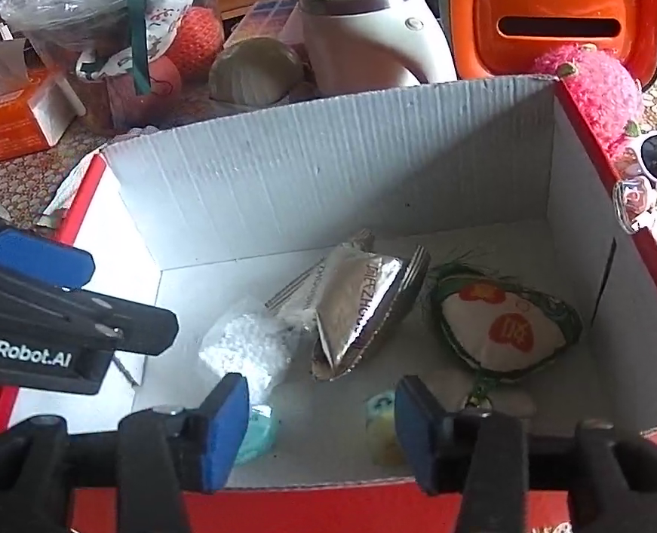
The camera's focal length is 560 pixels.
Prompt: Between the spot at pixel (573, 36) and the spot at pixel (653, 252), what's the distance, in cm? Return JSON.
Response: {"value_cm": 26.8}

Prompt: Between the spot at pixel (348, 427) and the spot at pixel (491, 336), what's the distance, in cm? Return JSON.
Response: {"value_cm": 8.7}

Prompt: Between the spot at pixel (343, 59) and the spot at pixel (160, 379), what's the distance, in cm? Return JSON.
Response: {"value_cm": 24.8}

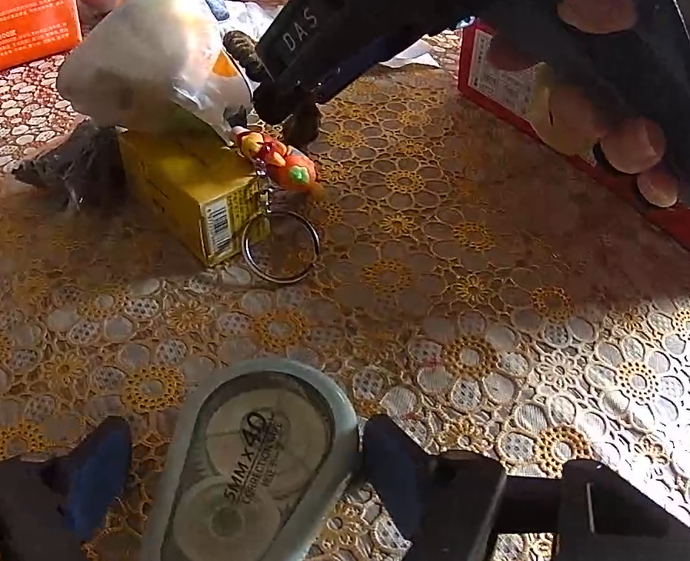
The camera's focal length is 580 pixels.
Prompt: Between the spot at pixel (549, 252) and the spot at pixel (661, 464), what's the distance, in cm? Return JSON.
Response: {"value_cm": 10.4}

Prompt: Between the spot at pixel (308, 433) and the spot at pixel (299, 532), what's the distance, in cm? Return JSON.
Response: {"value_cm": 2.9}

Prompt: Between the spot at pixel (525, 365) and the spot at pixel (461, 138), what's the distance, in cm? Return JSON.
Response: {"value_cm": 15.3}

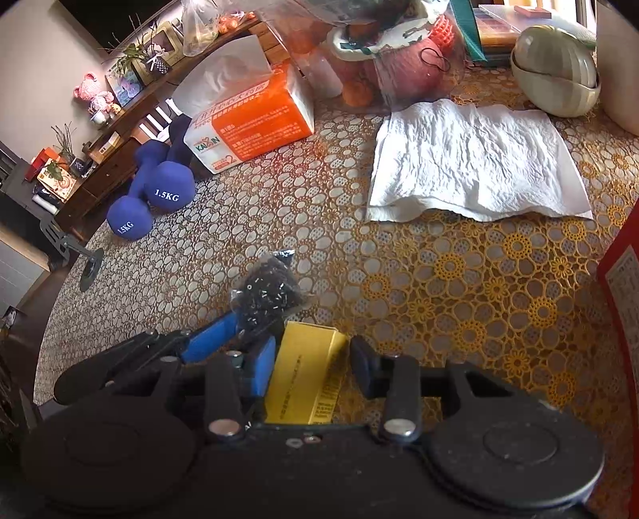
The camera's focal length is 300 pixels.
Prompt: Between the spot at pixel (528, 343) and the spot at pixel (483, 77), what's the distance, in cm? Return JSON.
Response: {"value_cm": 27.9}

Prompt: Between the spot at pixel (510, 340) and the spot at pixel (420, 181), what's the distance, in cm? Return JSON.
Response: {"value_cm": 12.7}

Prompt: Between the spot at pixel (340, 356) and the spot at pixel (526, 143), what's the distance, in cm? Return JSON.
Response: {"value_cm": 21.7}

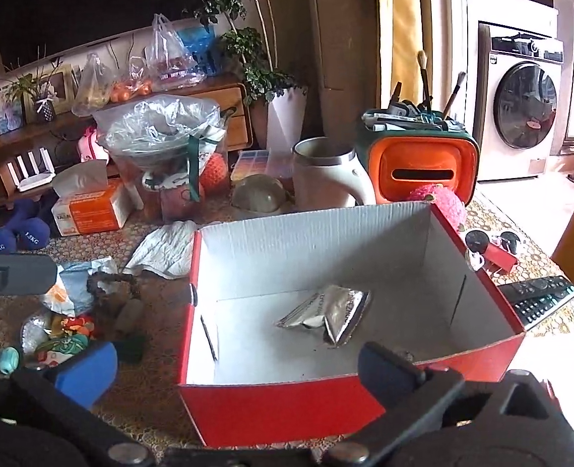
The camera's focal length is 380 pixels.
Prompt: Between the spot at pixel (143, 402) and the spot at pixel (325, 368), what's the distance, in cm? Return JSON.
Response: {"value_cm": 19.3}

Prompt: Between the spot at pixel (278, 157) and the spot at pixel (455, 4), what's the distance, in cm? Return JSON.
Response: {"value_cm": 126.2}

Prompt: Between the spot at pixel (257, 305) and the spot at pixel (514, 129), what's the distance, in cm? Return JSON.
Response: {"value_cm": 183.7}

